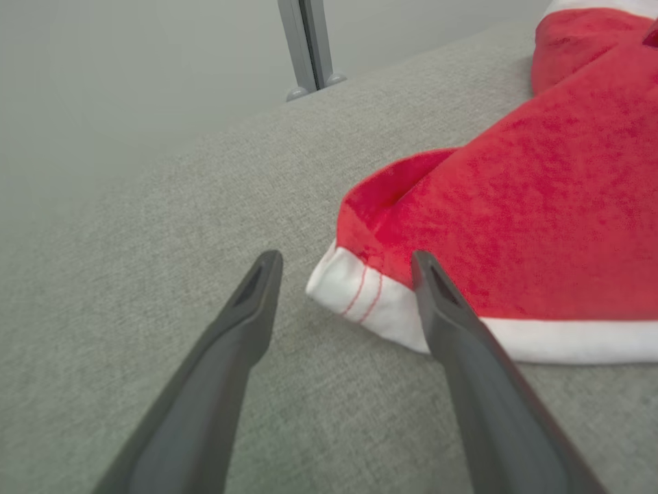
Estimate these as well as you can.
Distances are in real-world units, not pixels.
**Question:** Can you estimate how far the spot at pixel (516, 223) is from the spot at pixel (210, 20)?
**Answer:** Approx. 46.9 cm

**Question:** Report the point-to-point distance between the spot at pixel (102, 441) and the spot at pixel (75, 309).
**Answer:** Approx. 6.4 cm

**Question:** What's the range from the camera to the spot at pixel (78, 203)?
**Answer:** Approx. 21.8 cm

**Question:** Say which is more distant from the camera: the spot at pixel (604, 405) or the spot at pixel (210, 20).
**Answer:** The spot at pixel (210, 20)

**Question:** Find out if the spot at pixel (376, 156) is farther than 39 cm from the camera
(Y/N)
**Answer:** N

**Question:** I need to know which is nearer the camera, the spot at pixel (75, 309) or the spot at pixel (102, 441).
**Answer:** The spot at pixel (102, 441)

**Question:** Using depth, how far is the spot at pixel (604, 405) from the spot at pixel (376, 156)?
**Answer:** Approx. 13.7 cm

